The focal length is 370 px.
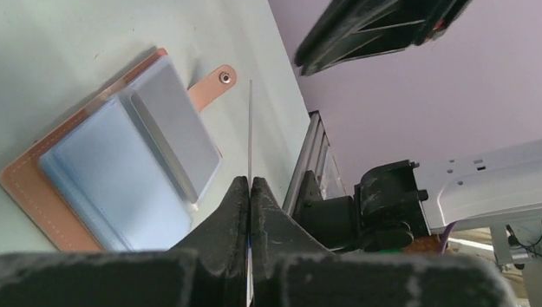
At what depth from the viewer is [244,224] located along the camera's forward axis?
0.095 metres

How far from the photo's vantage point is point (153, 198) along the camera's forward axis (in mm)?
218

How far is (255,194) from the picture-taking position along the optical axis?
120 millimetres

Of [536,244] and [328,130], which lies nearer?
[328,130]

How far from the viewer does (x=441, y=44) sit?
2.144 feet

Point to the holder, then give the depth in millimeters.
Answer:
(111, 172), 194 millimeters

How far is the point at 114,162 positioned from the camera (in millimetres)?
196

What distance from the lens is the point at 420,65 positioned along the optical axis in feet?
2.221

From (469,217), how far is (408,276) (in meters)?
0.429

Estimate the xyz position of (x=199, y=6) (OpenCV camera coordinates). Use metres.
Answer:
(-0.071, -0.144, 0.357)

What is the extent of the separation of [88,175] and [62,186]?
0.63 inches

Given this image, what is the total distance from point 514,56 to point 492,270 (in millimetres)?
741

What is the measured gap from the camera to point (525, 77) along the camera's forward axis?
65.0cm

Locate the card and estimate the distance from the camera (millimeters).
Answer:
[250,126], 394 millimeters

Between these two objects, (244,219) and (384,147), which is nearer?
(244,219)

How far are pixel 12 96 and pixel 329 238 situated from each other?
14.55 inches

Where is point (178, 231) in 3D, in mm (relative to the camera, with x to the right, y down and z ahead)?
(-59, 49, 234)

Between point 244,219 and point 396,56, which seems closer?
point 244,219

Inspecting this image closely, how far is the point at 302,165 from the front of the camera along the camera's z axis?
0.557 m
